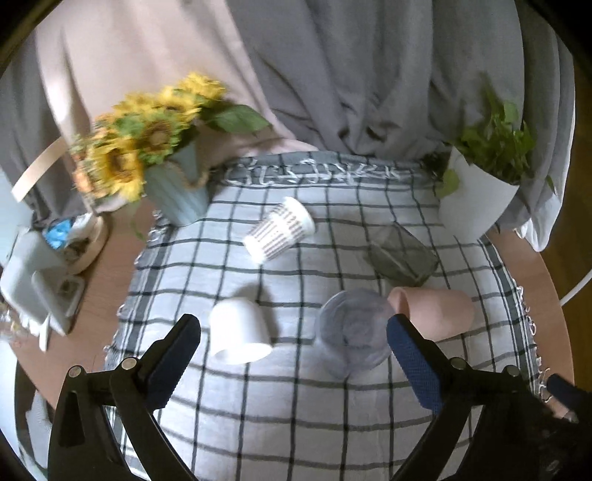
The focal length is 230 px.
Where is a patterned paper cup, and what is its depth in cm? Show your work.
Location: (279, 229)
Opposite edges: (245, 248), (307, 210)
Apparent span = sqrt((307 - 245)**2 + (248 - 210)**2) = 73 px
Real span ~ 10.2 cm
Depth = focal length * real span / apparent span = 230 * 10.2 / 73 = 32.1 cm
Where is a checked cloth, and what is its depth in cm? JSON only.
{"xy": [296, 407], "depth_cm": 21.8}
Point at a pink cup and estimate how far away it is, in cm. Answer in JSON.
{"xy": [435, 313], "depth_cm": 20.8}
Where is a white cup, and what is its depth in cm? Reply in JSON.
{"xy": [236, 331], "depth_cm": 22.0}
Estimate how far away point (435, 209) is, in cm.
39.4
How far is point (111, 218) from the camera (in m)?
0.487
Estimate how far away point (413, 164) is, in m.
0.424
